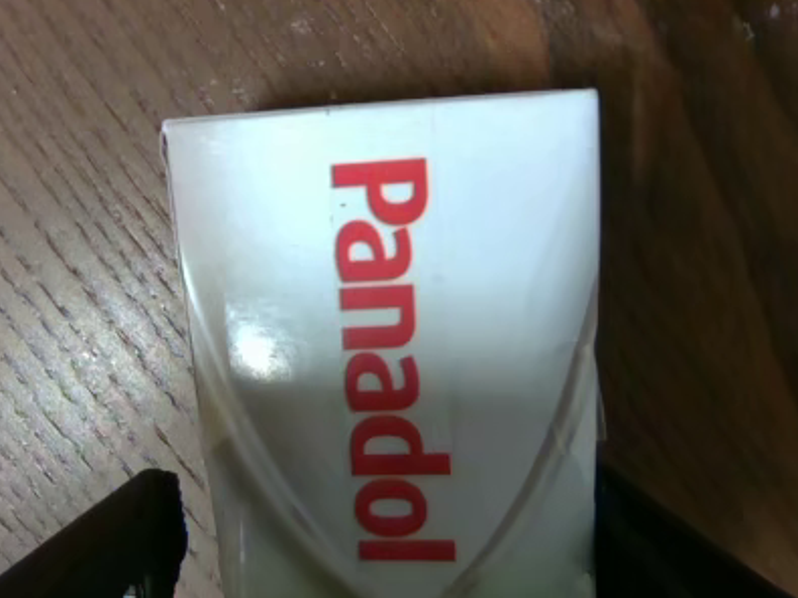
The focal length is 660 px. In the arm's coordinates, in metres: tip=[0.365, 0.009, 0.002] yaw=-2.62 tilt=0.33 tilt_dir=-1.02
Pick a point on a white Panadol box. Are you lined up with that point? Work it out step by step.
White Panadol box: at (386, 350)
Where the gripper would land: (353, 501)
Offset right in the picture ≈ 0.003 m
Offset up in the picture ≈ 0.027 m
Picture right, in the arm's axes = (cos(yaw), sin(yaw)) = (cos(-2.62), sin(-2.62)) = (-0.867, -0.498)
Picture up, in the arm's axes = (-sin(yaw), cos(yaw)) = (0.498, -0.867)
Move = offset right × picture right + offset up × picture up = 0.003 × (-0.867, -0.498) + 0.027 × (0.498, -0.867) = (0.011, -0.025) m
Target = tip + move = (0.365, 0.009) + (0.011, -0.025) = (0.376, -0.016) m
Distance to move = √(0.011² + (-0.025)²) = 0.027 m
Lined up (within 0.02 m)? 0.027 ≥ 0.02, so no
